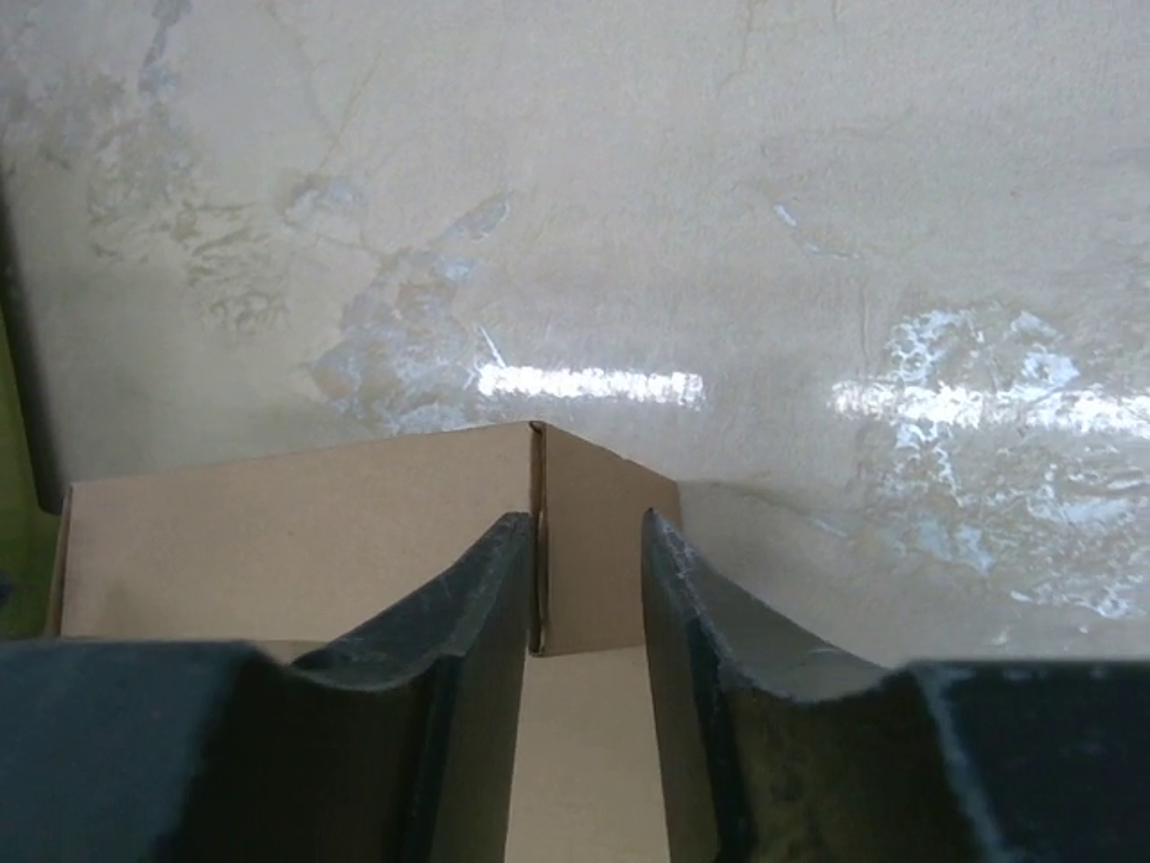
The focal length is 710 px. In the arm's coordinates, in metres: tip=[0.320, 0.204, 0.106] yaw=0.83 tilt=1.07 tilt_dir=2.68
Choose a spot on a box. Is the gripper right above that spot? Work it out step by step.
Box: at (277, 549)
Spot straight below the gripper: (709, 528)
Error right in the picture ≈ -0.086 m
Error up in the picture ≈ -0.005 m
Picture right, in the arm's axes = (cos(yaw), sin(yaw)) = (cos(0.83), sin(0.83)) = (0.675, 0.738)
Picture up, in the arm's axes = (-sin(yaw), cos(yaw)) = (-0.738, 0.675)
Move = error right * picture right + error up * picture up = -0.086 * (0.675, 0.738) + (-0.005) * (-0.738, 0.675) = (-0.054, -0.067) m
New position = tip + move = (0.320, 0.204) + (-0.054, -0.067) = (0.266, 0.137) m
Distance to move = sqrt((-0.054)^2 + (-0.067)^2) = 0.086 m
Lined up (within 0.02 m)? 0.086 >= 0.02, so no
